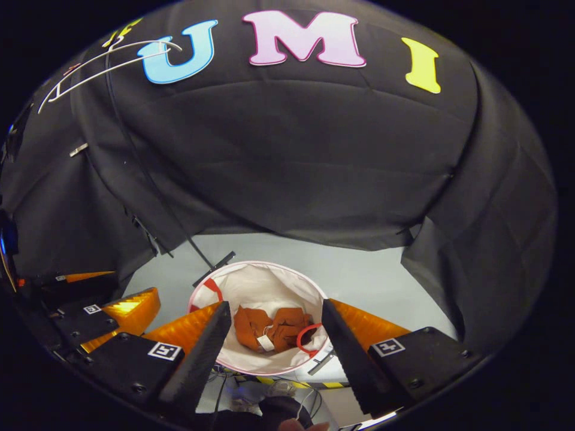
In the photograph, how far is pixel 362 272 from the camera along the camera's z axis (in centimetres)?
106.8

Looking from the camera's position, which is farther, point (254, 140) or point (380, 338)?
point (254, 140)

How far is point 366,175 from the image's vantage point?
73.1 cm

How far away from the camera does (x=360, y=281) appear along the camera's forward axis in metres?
1.037

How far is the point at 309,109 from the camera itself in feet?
1.715

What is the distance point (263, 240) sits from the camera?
3.964 feet

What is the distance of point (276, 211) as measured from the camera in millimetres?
910

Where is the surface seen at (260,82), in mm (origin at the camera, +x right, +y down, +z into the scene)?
(-72, -461, 448)

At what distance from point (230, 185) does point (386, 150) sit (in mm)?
658

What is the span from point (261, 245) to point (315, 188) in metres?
0.597

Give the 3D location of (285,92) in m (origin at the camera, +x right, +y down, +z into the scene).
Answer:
(0.003, -0.430, 0.477)

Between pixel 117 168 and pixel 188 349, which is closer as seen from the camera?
pixel 188 349

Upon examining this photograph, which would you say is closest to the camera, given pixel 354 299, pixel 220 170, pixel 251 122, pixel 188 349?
pixel 188 349

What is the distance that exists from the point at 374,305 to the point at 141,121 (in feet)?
5.091

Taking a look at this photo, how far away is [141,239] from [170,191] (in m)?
0.563

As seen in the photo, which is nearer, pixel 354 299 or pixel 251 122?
pixel 251 122

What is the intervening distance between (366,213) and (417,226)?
0.430 meters

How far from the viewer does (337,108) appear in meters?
0.513

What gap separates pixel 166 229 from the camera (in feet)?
3.284

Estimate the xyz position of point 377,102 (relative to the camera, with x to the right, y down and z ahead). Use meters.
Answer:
(0.308, -0.424, 0.480)

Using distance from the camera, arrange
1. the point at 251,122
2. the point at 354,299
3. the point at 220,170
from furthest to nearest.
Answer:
the point at 354,299
the point at 220,170
the point at 251,122

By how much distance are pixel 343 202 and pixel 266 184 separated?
36.6 cm

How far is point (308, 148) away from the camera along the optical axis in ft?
2.101
